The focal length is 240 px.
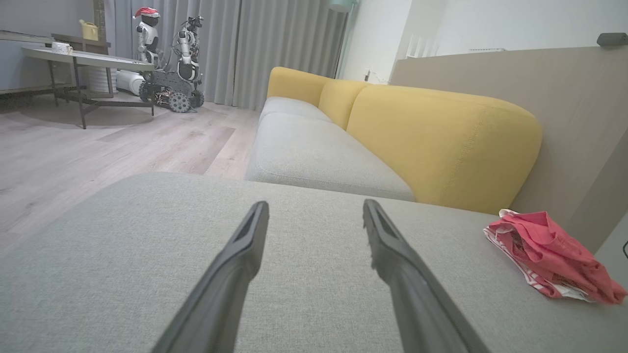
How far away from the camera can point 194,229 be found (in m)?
0.335

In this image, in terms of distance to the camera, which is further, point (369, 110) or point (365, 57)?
point (365, 57)

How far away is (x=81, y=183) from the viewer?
993 millimetres

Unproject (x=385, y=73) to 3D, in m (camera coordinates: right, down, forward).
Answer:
(0.587, -0.922, 1.931)

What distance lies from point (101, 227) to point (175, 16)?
377.8 centimetres

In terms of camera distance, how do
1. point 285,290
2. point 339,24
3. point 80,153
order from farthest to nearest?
point 339,24
point 80,153
point 285,290

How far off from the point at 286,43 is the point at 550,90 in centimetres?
323.7

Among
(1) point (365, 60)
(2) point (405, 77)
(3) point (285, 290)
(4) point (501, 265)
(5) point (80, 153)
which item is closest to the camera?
(3) point (285, 290)

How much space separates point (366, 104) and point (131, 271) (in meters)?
1.424

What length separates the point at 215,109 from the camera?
3007 millimetres

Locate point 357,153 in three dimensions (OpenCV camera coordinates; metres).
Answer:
(0.181, -0.138, 0.982)

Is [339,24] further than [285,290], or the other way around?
[339,24]

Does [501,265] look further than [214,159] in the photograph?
No

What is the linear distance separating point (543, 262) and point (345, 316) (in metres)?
0.326

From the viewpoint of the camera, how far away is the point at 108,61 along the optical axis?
150.3cm

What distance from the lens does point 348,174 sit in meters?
0.771

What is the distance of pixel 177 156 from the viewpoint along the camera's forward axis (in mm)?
1466

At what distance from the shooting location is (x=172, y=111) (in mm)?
2479

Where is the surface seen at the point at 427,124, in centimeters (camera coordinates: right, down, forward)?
(41.7, -23.0, 87.6)

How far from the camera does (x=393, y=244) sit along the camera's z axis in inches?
3.06

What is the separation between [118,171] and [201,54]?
271.6 centimetres

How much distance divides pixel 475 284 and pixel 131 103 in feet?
8.542

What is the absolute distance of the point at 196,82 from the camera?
2.678 m
